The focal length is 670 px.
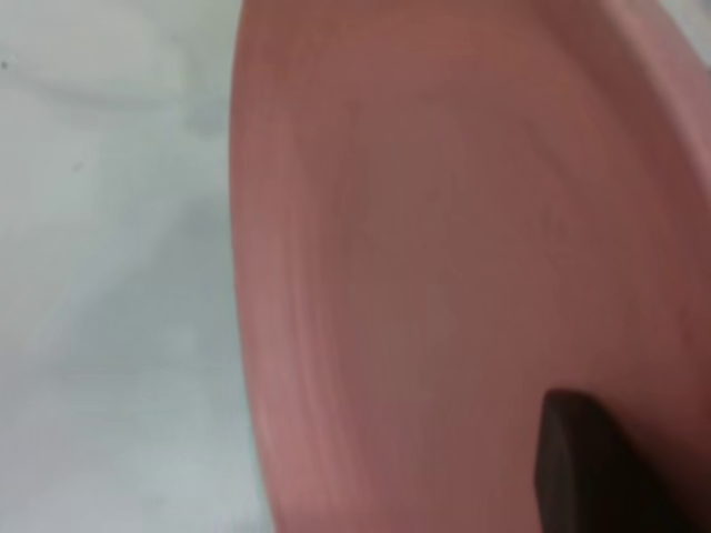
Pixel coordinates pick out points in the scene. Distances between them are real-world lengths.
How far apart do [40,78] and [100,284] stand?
0.143m

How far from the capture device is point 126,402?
1.180 ft

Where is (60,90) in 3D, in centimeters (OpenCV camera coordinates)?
(-17.8, -11.2, 42.0)

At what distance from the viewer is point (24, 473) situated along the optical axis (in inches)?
13.37

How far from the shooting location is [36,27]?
1.423ft

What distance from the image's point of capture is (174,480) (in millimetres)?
350

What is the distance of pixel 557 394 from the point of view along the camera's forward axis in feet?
0.402

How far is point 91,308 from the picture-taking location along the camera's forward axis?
0.374 meters

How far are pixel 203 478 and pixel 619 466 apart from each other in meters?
0.291

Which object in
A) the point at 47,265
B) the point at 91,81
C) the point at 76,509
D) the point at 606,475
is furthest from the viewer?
the point at 91,81

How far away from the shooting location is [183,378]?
369 millimetres

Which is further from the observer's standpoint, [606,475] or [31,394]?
[31,394]

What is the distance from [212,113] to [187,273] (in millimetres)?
109

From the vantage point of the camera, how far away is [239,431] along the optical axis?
1.193 feet

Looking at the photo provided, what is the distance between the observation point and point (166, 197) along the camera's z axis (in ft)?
1.328

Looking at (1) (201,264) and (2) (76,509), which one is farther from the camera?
(1) (201,264)

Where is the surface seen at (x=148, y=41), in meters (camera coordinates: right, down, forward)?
(-0.130, -0.150, 0.442)

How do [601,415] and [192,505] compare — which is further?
[192,505]

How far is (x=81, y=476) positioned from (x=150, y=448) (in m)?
0.035

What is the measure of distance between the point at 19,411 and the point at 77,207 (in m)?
0.118

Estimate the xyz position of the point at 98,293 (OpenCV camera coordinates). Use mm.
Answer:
(-140, 12, 378)

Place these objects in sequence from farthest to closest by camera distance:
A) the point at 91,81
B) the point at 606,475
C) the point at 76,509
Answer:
the point at 91,81 > the point at 76,509 > the point at 606,475

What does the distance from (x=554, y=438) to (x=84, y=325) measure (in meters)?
0.311
